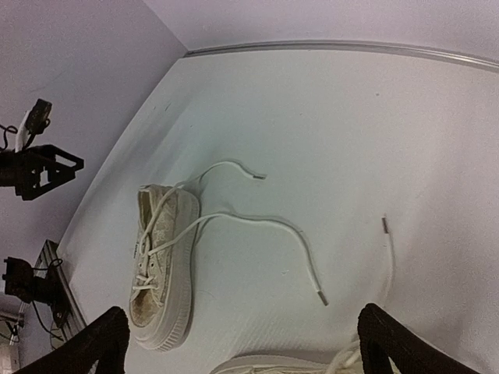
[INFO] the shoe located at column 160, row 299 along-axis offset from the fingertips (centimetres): 16
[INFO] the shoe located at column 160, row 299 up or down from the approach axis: down
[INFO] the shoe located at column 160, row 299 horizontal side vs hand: left
